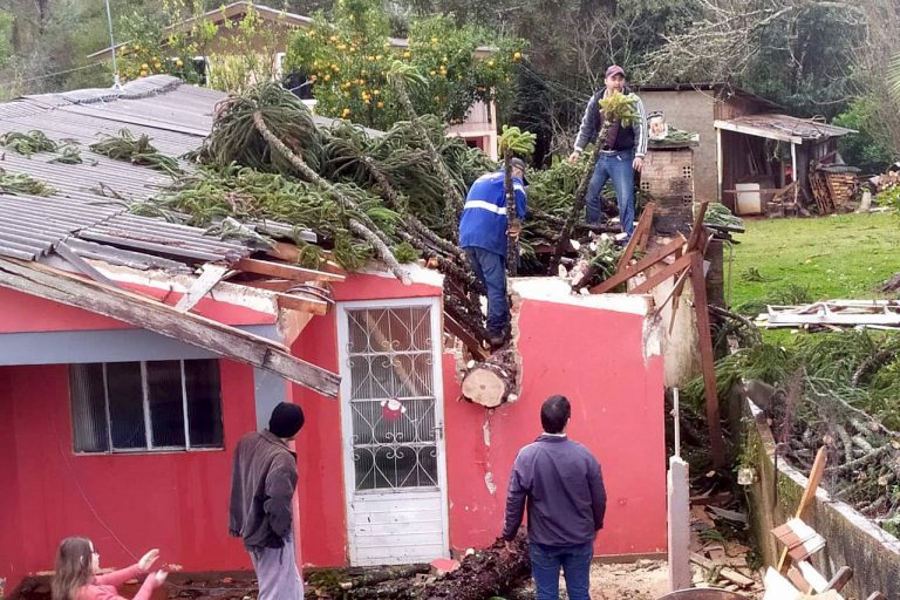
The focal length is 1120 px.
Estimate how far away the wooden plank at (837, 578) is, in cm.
578.1
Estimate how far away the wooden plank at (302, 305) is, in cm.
749.6
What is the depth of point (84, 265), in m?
6.723
